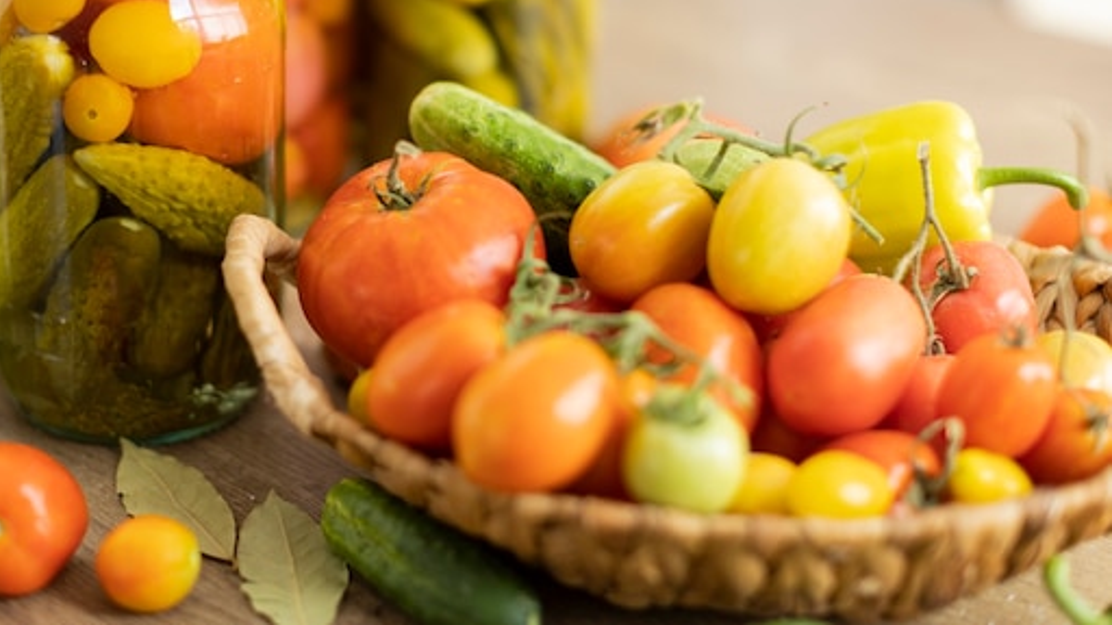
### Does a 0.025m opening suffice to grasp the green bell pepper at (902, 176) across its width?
no

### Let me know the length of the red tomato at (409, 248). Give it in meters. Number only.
0.079

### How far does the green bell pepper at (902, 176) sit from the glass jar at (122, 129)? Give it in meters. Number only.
0.273

